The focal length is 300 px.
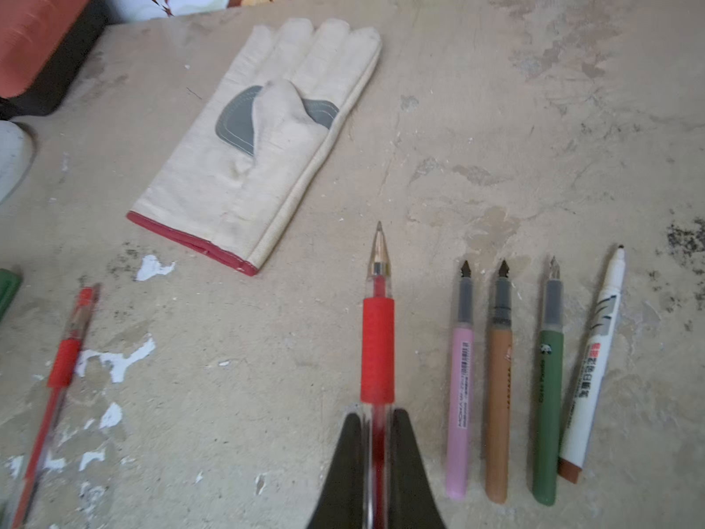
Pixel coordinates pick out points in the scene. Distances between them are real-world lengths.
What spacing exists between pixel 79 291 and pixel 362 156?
0.796 ft

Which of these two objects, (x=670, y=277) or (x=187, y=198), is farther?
(x=187, y=198)

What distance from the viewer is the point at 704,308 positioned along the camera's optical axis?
0.525 feet

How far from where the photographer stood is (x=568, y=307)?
17.4cm

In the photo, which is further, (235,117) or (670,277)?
(235,117)

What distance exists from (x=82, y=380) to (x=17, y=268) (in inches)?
5.04

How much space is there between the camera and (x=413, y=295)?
0.635 feet

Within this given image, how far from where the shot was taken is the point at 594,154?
20.8cm

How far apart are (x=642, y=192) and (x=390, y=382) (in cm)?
22.8

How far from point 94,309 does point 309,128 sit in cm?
20.7

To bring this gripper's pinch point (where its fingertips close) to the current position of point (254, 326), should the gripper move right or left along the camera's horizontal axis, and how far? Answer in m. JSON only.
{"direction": "left", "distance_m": 0.070}

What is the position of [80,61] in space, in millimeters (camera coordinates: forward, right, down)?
(364, -315, -222)

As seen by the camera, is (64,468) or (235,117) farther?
(235,117)

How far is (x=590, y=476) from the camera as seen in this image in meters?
0.14

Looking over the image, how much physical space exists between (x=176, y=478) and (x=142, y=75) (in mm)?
375

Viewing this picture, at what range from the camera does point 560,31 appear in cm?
26.0

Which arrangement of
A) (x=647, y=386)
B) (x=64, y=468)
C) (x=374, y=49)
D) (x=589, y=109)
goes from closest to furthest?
(x=647, y=386) < (x=64, y=468) < (x=589, y=109) < (x=374, y=49)

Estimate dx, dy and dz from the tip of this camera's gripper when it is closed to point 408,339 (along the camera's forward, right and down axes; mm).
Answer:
(89, 31, -6)

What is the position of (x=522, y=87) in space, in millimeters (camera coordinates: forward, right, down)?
(243, 145, -141)

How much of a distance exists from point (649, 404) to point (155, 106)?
45.4 cm

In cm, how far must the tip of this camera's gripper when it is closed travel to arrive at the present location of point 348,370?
9.0

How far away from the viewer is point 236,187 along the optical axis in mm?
241

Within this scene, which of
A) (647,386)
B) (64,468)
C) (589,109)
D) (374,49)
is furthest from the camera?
(374,49)

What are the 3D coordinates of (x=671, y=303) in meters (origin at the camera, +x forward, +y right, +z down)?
(0.164, 0.188, 0.022)

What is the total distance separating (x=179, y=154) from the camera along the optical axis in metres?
0.27

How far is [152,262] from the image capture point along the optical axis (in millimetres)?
241

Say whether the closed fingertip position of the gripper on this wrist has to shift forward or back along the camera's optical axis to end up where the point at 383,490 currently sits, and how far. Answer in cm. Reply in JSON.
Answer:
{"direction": "back", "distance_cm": 2.9}
